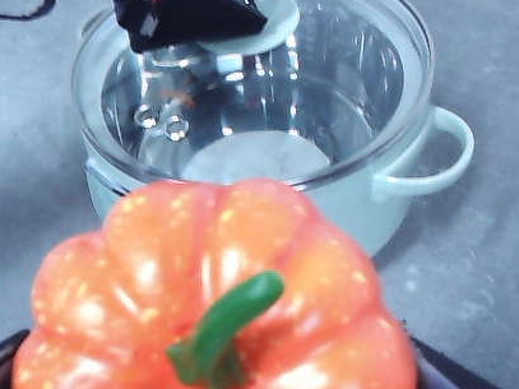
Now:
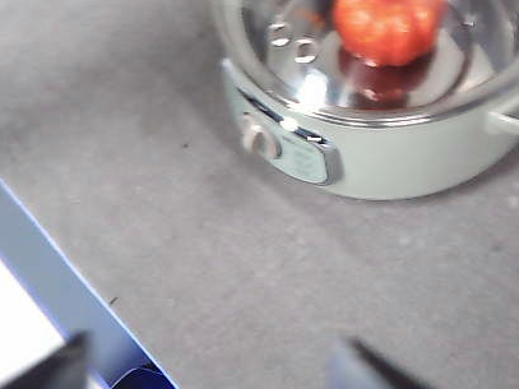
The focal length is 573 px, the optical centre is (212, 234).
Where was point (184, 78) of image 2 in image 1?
[46, 208]
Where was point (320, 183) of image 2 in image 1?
hidden
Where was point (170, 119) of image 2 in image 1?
[32, 250]
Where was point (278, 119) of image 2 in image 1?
hidden
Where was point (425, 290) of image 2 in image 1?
out of view
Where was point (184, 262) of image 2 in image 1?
out of view
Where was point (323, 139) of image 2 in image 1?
hidden
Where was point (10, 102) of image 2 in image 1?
out of view
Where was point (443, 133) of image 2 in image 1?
[332, 200]
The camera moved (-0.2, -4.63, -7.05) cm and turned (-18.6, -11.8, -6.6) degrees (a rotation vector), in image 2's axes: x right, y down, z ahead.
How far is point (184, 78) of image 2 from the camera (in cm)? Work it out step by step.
In image 1: (46, 208)
Lens distortion: small
With the camera's turn undone = (46, 208) rotated by (18.6, 11.8, 6.6) degrees = (177, 3)
Parallax in y = 3 − 78 = -75 px
Pixels from centre = 3 − 234 = -231 px
Depth = (focal length × move down − pixels from centre × move ahead) ÷ parallax = (573 × (-4.63) − (-231) × (-7.05)) ÷ (-75) = (-2652.99 − 1628.55) ÷ (-75) = -4281.54 ÷ (-75) = 57.1 cm
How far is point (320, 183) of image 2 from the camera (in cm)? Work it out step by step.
In image 1: hidden, so can't triangulate
Depth by eye ≈ 42.8 cm
